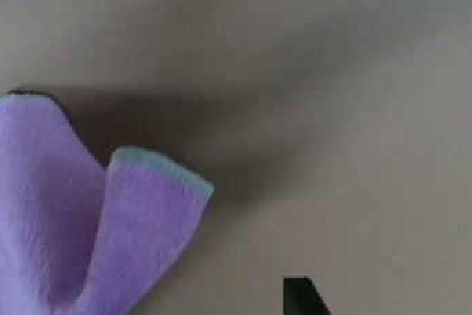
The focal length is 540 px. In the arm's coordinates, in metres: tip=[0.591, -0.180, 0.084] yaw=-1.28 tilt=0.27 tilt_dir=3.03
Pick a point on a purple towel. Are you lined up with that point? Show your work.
Purple towel: pixel (57, 241)
Where the gripper would land: (134, 258)
Error right in the picture ≈ -0.032 m
Error up in the picture ≈ -0.009 m, ignoring height (the point only appears above the landing spot because of the viewpoint)
Picture right, in the arm's axes = (cos(yaw), sin(yaw)) = (cos(-1.28), sin(-1.28)) = (0.287, -0.958)
Picture up, in the arm's axes = (-sin(yaw), cos(yaw)) = (0.958, 0.287)
Move = error right × picture right + error up × picture up = -0.032 × (0.287, -0.958) + (-0.009) × (0.958, 0.287) = (-0.018, 0.028) m
Target = tip + move = (0.591, -0.180) + (-0.018, 0.028) = (0.573, -0.152) m
Length of the move = √((-0.018)² + 0.028²) = 0.033 m
Lined up (within 0.02 m)? 0.033 ≥ 0.02, so no
